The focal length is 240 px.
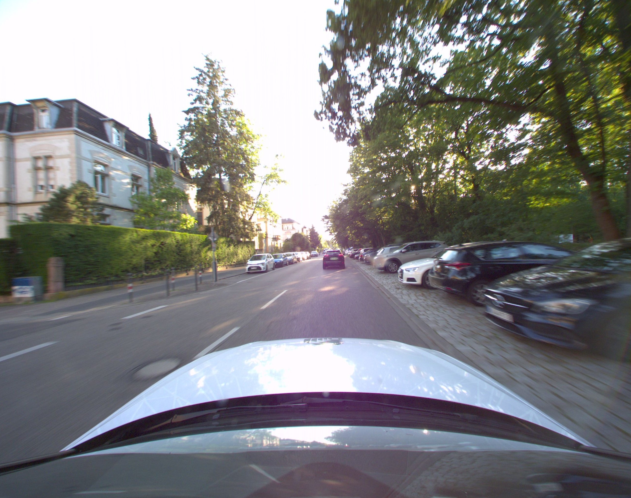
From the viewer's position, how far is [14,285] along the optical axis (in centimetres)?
998

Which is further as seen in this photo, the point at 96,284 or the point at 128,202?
the point at 128,202

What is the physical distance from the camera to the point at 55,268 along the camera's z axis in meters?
9.97

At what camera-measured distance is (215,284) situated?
11.9 meters

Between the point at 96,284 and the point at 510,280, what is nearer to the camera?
the point at 510,280

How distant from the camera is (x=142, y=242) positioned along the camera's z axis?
14.5 meters

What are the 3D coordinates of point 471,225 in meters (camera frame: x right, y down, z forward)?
(11.73, -1.71, 17.56)

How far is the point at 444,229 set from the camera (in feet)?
63.9

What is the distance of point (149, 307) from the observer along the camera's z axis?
772 cm

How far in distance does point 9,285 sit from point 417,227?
25.1 m

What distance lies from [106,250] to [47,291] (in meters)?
2.72

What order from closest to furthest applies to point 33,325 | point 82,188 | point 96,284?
1. point 33,325
2. point 96,284
3. point 82,188

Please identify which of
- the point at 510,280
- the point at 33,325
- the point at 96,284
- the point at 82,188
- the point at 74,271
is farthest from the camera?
the point at 82,188

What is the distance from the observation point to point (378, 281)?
35.1 ft

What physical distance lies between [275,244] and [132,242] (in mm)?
51852

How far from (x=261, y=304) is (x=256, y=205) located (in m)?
27.4

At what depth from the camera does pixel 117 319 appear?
639 centimetres

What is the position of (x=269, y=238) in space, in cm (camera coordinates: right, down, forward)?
(-1170, -262, 6135)

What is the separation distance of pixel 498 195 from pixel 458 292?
17971 millimetres

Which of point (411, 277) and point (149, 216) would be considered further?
point (149, 216)

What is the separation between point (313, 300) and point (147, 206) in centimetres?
2068

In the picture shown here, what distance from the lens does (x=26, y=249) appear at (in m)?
10.1

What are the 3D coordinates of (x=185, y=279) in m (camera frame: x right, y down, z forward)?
(-8.67, 2.04, 16.07)
